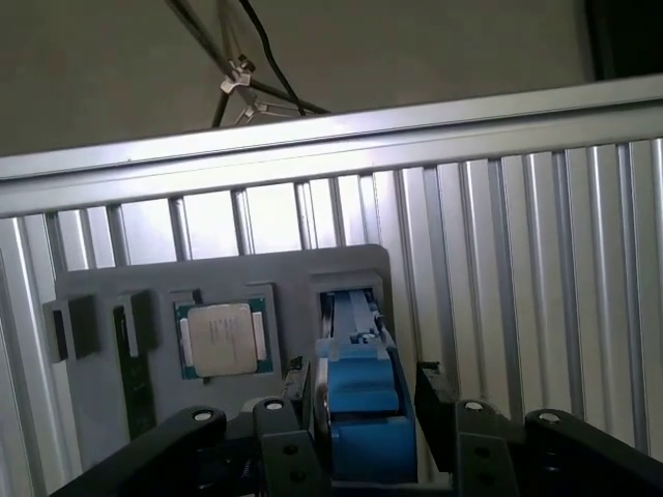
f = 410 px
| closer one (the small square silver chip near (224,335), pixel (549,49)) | the small square silver chip near (224,335) |
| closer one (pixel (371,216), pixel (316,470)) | pixel (316,470) |
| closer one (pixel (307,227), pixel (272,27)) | pixel (307,227) |
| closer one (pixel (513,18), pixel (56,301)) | pixel (56,301) |
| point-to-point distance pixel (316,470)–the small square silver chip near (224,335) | 0.168 meters |
